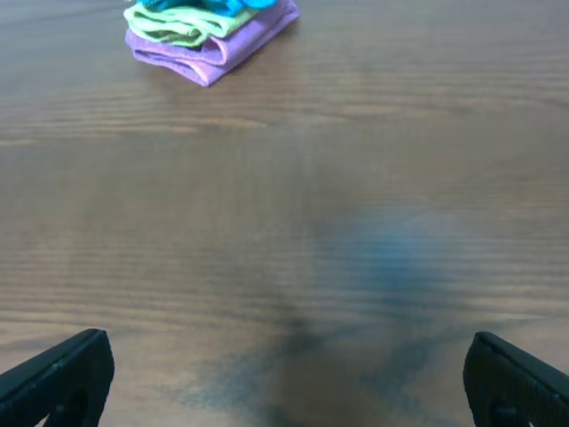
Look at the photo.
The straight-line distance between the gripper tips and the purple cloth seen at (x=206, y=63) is 13.2 inches.
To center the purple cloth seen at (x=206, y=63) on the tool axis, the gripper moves 3.0 inches to the left and 1.6 inches up.
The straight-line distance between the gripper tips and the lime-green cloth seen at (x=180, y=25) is 13.6 inches.
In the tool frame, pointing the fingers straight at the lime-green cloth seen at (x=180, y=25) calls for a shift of 3.8 inches to the left and 2.9 inches up.
